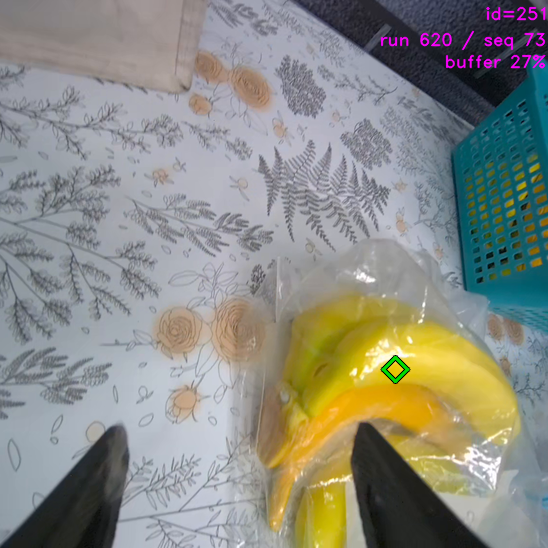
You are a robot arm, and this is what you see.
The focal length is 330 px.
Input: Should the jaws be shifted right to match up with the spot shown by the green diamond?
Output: Yes
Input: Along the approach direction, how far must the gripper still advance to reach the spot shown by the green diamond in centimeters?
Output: 6.2 cm
